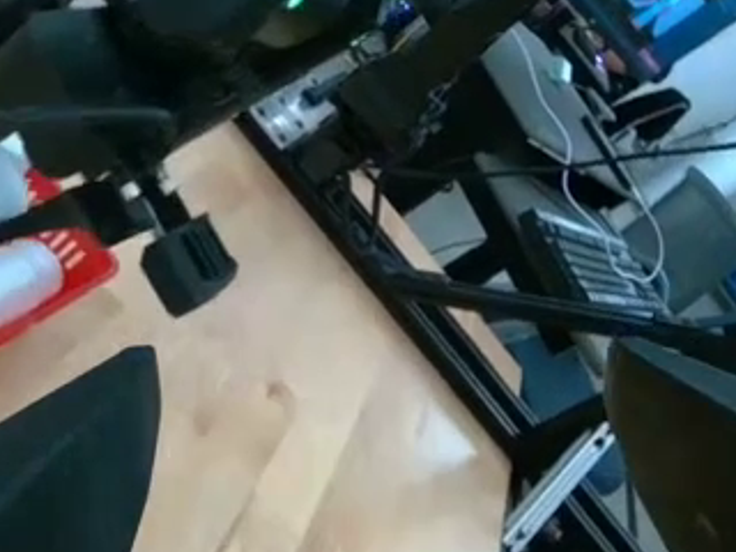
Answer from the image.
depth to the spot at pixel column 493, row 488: 73.0 cm
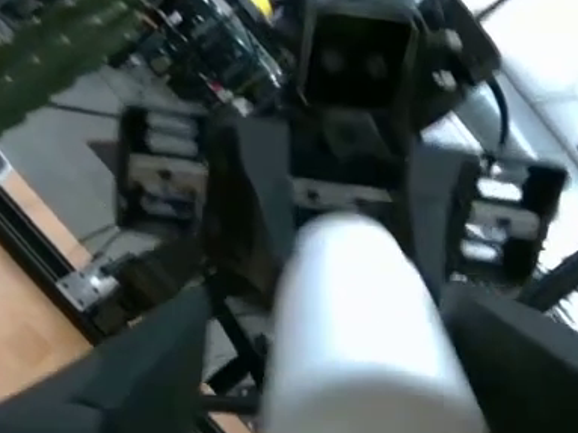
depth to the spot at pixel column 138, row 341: 7.7 cm
